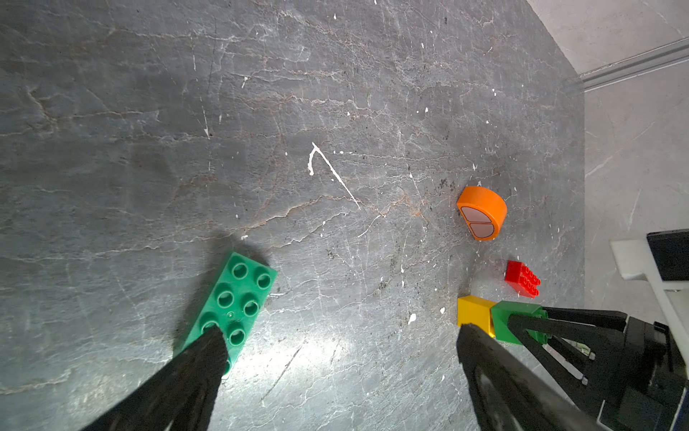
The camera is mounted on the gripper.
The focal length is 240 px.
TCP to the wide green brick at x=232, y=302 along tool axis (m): 0.039
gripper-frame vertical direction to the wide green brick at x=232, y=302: down
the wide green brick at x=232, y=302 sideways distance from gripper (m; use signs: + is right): -0.065
